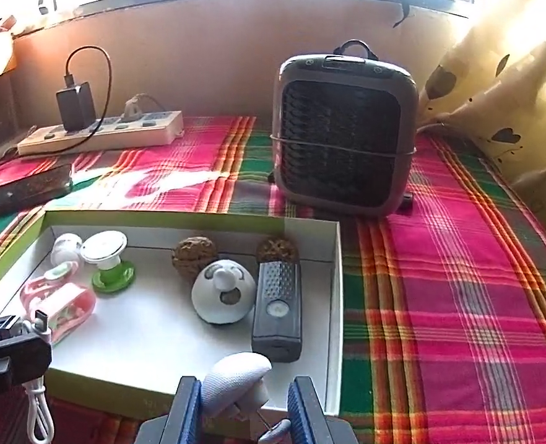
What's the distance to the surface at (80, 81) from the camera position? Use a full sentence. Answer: The camera sees the surface at (80, 81) at a depth of 23.5 in.
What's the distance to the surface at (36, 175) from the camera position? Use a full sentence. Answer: The camera sees the surface at (36, 175) at a depth of 15.9 in.
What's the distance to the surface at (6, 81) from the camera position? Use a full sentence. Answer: The camera sees the surface at (6, 81) at a depth of 22.0 in.
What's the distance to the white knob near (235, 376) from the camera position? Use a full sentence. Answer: The camera sees the white knob near (235, 376) at a depth of 4.1 in.
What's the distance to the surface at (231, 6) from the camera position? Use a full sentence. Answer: The camera sees the surface at (231, 6) at a depth of 20.4 in.
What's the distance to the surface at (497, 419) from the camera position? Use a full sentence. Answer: The camera sees the surface at (497, 419) at a depth of 6.6 in.
